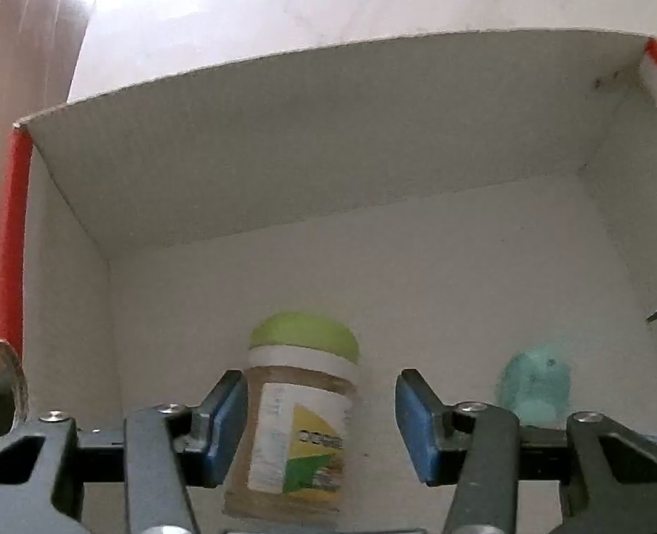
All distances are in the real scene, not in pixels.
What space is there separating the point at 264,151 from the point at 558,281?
15.8 centimetres

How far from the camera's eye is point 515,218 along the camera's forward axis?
0.27 metres

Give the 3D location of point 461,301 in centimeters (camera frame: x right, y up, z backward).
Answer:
(6.3, -1.6, -24.9)

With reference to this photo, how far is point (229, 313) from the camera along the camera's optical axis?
24.4 cm

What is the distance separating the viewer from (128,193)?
218 millimetres

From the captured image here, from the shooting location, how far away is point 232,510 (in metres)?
0.17

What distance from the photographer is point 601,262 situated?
259 millimetres

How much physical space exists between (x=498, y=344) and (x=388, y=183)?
0.306 feet

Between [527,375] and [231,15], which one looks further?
[231,15]

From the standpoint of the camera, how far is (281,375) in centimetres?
19.0

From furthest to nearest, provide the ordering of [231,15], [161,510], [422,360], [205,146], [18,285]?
[231,15], [422,360], [205,146], [18,285], [161,510]

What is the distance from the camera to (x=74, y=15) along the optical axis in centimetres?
152.2

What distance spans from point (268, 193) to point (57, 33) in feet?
5.51

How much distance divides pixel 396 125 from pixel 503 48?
0.187ft

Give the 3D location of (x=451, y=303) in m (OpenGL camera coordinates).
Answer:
(0.058, -0.018, -0.248)

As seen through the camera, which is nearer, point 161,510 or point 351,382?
point 161,510

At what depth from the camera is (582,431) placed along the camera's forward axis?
0.09 m
